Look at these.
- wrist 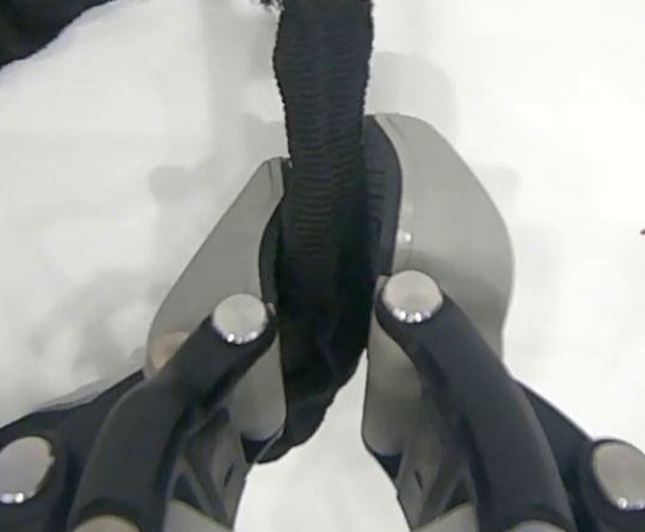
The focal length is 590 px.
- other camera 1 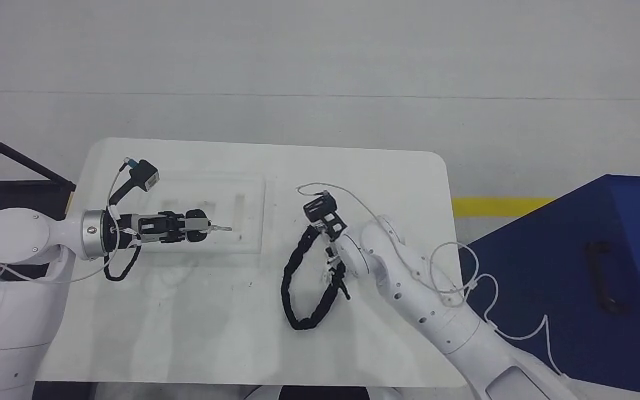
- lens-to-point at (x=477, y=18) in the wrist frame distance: 12.1 centimeters
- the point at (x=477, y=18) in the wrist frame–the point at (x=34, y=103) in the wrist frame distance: 10.3 centimeters
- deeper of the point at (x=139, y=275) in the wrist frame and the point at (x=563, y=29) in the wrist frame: the point at (x=139, y=275) in the wrist frame
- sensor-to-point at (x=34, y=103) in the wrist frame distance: 13.3 centimeters
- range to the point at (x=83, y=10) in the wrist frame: 11.4 centimeters
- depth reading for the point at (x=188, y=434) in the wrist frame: 7.8 centimeters
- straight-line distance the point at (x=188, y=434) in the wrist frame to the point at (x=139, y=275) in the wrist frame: 9.0 centimeters
